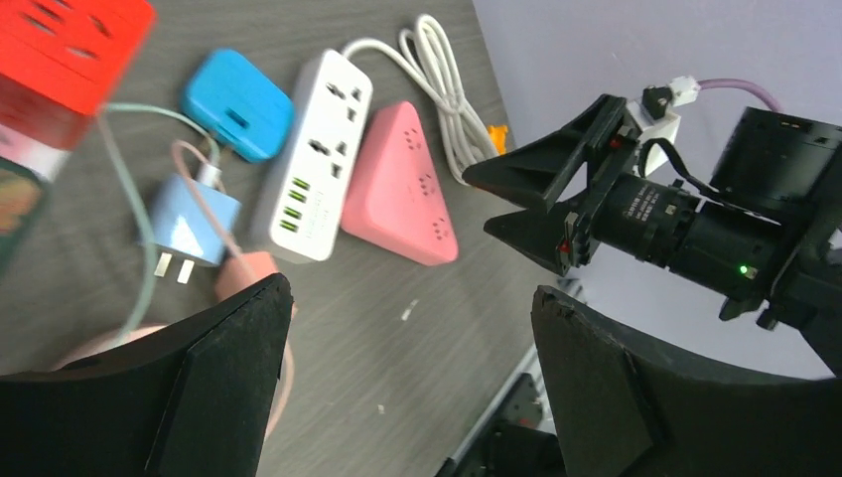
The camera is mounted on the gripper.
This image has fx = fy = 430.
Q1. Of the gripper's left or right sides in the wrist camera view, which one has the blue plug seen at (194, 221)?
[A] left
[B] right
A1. [A] left

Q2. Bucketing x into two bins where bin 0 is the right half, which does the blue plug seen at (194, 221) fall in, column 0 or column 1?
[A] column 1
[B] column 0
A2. [A] column 1

